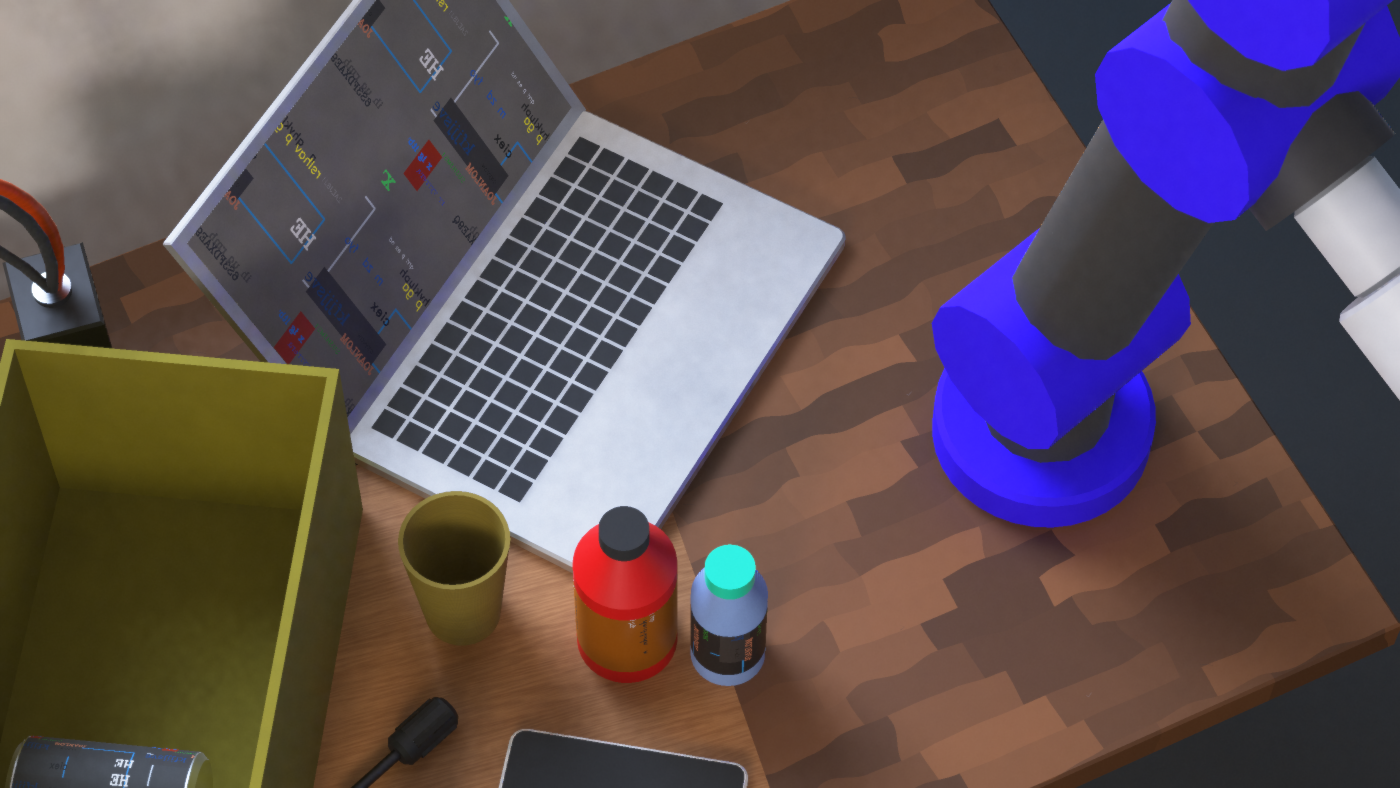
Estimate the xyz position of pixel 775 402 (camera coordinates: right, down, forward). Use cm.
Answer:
(4.9, 0.6, 213.6)

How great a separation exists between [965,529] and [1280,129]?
1.651ft

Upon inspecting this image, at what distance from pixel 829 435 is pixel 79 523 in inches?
18.93

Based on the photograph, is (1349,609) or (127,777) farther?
(1349,609)

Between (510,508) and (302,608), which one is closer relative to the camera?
(302,608)

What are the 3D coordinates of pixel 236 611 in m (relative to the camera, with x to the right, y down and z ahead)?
(-0.289, 0.135, 2.052)

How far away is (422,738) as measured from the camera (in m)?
1.99

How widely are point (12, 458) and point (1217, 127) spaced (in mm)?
766

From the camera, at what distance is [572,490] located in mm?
2088

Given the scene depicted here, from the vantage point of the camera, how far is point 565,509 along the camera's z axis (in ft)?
6.83

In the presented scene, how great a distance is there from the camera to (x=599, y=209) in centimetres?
219.8

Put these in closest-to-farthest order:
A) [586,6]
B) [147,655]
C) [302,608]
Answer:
[302,608] → [147,655] → [586,6]

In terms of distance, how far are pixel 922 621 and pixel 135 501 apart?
1.654 feet

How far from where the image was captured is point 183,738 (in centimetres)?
200.7

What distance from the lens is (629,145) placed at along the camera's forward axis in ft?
7.30

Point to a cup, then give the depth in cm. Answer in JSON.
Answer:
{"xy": [457, 556], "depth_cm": 204.3}

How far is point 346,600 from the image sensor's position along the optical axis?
6.755 ft

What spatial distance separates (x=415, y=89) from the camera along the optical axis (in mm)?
2130
